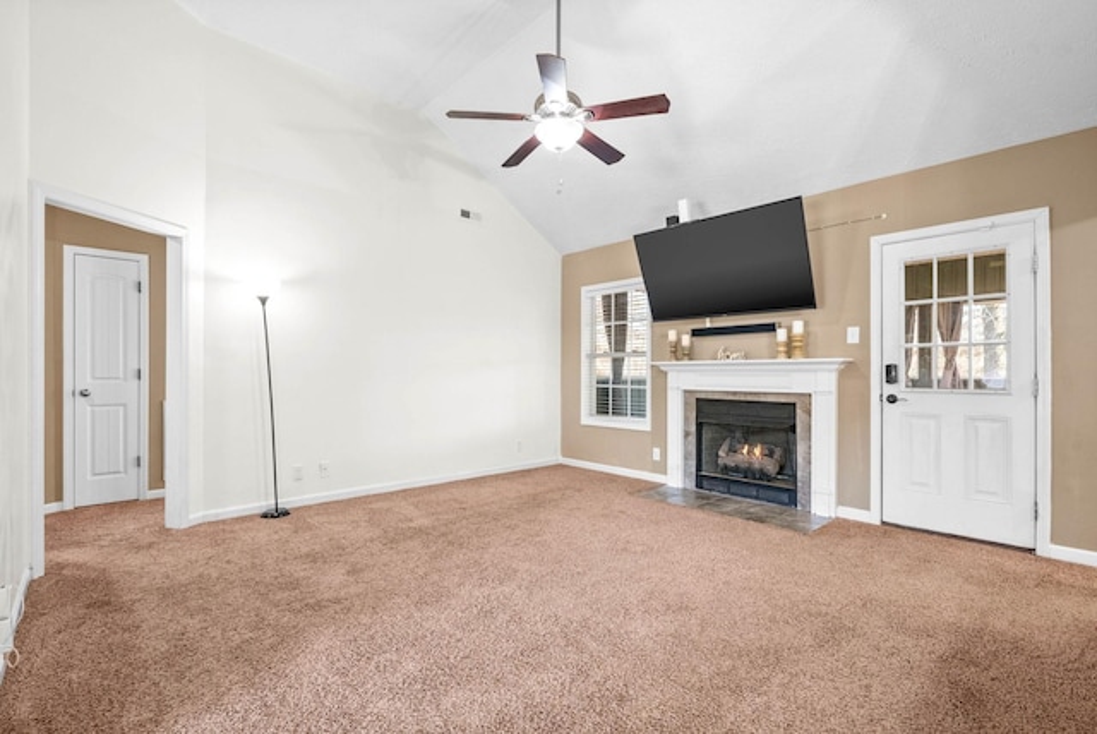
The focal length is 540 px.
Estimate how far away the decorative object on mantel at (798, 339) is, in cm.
434.0
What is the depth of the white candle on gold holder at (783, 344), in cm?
441.8
